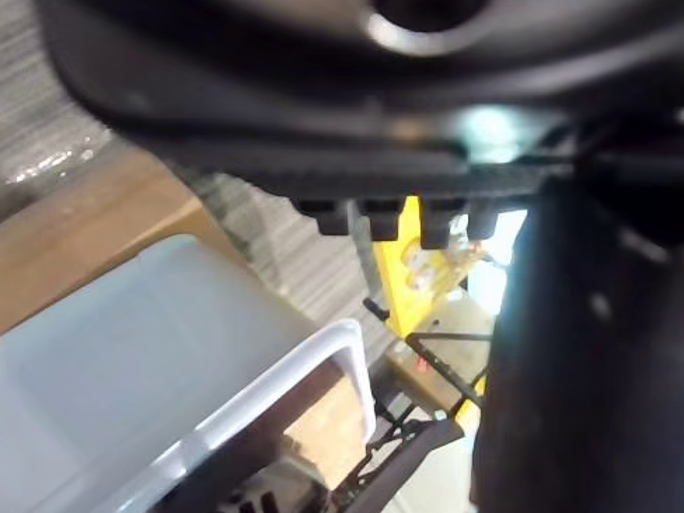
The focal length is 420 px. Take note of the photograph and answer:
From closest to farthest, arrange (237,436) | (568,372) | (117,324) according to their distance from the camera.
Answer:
(568,372) < (237,436) < (117,324)

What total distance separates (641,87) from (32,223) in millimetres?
776

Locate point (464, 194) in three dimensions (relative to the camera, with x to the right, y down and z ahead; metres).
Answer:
(0.019, -0.009, 0.062)

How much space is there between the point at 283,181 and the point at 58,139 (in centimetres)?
77.1

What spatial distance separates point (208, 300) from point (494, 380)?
485mm

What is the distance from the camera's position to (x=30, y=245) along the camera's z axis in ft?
2.102

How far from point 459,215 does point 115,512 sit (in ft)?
1.422

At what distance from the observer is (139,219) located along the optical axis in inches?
24.36

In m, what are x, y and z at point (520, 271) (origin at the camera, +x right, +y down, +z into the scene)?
(0.026, 0.002, 0.057)

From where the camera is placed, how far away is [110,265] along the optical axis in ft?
1.956

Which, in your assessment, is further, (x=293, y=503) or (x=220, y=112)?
(x=293, y=503)

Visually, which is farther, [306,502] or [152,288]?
[152,288]

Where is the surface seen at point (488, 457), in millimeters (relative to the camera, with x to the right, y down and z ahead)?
(24, 33, 66)

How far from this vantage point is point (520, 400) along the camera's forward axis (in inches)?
2.26

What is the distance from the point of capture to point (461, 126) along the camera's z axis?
0.049 metres

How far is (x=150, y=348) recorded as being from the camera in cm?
49.3

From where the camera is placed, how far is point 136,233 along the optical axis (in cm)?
60.6

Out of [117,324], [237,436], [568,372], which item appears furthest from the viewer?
[117,324]

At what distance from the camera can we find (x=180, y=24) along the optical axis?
0.047 m

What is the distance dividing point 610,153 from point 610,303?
0.018 m

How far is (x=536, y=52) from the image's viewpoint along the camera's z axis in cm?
4.2

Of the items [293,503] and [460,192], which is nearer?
[460,192]

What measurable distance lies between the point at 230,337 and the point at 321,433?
16.9 centimetres
